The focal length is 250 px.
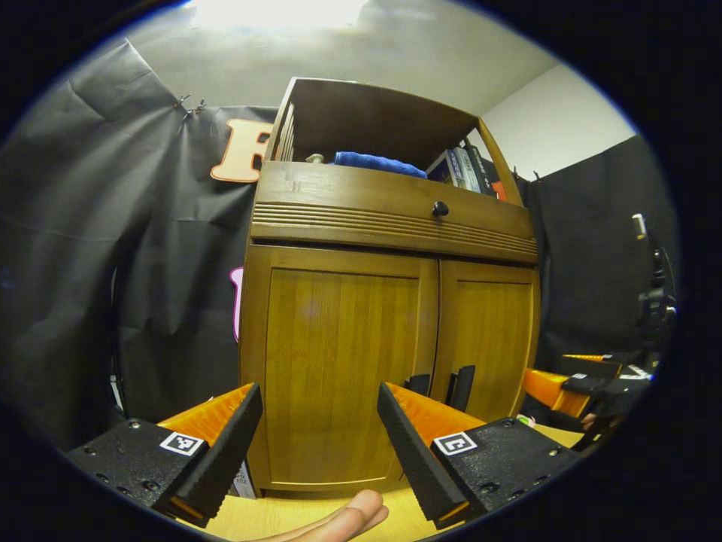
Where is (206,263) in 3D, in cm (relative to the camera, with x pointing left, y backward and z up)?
(43.2, -59.3, 2.7)

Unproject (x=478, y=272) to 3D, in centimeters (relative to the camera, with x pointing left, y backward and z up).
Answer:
(-19.7, -37.6, -0.2)

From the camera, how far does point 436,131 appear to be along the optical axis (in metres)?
0.64

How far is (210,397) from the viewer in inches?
21.16

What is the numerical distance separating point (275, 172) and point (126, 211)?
17.00 inches

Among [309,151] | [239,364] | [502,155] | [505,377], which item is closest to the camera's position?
[239,364]

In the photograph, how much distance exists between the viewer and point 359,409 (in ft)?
0.96

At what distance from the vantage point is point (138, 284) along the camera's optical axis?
41.8cm

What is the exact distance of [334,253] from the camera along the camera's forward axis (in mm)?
314

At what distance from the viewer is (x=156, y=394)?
0.41 metres

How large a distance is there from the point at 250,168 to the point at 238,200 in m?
0.14

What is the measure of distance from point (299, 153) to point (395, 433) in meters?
0.89

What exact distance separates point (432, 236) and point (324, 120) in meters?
0.57

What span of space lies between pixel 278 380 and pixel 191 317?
46.1 centimetres

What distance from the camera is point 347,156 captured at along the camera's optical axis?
383 millimetres

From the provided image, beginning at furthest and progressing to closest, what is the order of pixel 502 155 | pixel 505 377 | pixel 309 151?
1. pixel 309 151
2. pixel 502 155
3. pixel 505 377

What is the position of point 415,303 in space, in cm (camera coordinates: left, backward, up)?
(-7.7, -33.5, -5.1)

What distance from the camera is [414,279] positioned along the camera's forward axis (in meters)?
0.34

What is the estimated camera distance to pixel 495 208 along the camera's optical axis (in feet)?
1.38

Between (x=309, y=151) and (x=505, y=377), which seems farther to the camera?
(x=309, y=151)

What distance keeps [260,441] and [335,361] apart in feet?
0.59

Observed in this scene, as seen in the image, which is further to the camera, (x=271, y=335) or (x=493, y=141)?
(x=493, y=141)

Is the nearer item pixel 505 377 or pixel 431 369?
pixel 431 369
